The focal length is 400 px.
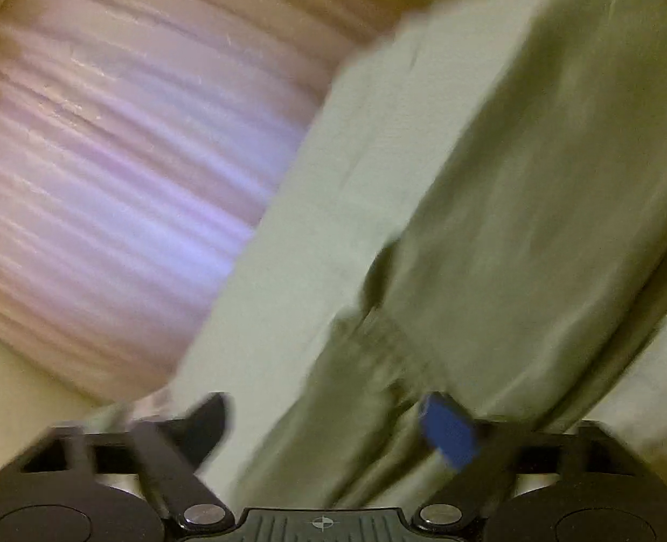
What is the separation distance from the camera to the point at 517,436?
0.080 m

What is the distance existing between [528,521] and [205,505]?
54mm

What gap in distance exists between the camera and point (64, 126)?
4.382 feet

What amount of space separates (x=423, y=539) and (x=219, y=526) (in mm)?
32

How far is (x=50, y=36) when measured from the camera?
1.197 meters

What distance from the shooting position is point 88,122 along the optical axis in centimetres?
136.6

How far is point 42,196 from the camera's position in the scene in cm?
138.0

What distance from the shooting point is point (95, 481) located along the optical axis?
5.6 centimetres

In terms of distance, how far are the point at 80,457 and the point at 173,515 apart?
29mm

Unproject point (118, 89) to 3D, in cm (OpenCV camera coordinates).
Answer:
(-87.4, -77.0, 136.9)

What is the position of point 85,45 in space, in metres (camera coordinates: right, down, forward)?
(-1.027, -0.985, 1.264)

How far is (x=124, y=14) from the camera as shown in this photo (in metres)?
1.277

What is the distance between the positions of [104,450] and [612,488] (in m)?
0.104

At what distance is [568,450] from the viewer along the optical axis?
70 millimetres

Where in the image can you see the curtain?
[107, 187]
